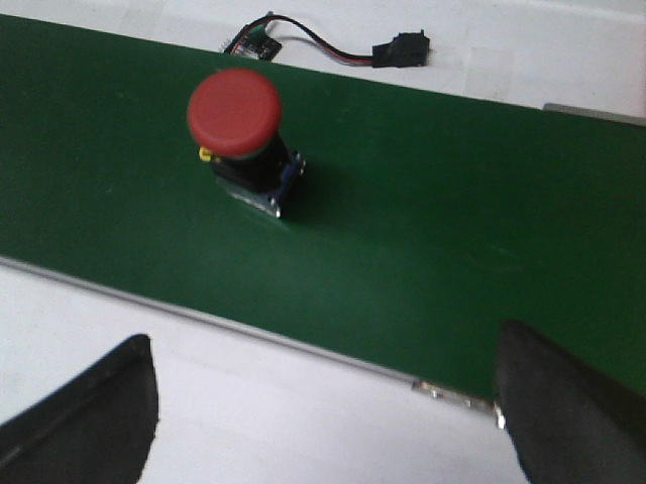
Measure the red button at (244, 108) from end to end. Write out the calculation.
Actual span: about 3.5 cm
Endpoints: (190, 127), (278, 97)
Span in pixels = sqrt((278 - 190)^2 + (127 - 97)^2) = 93 px
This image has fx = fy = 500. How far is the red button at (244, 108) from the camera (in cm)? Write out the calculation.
Distance from the camera = focal length * actual span / span in pixels = 500 * 3.5 / 93 = 18.8 cm
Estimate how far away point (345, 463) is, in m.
0.28
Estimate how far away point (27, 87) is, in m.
0.31
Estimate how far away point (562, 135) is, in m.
0.26
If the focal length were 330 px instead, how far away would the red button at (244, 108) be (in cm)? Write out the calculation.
Distance from the camera = focal length * actual span / span in pixels = 330 * 3.5 / 93 = 12.4 cm
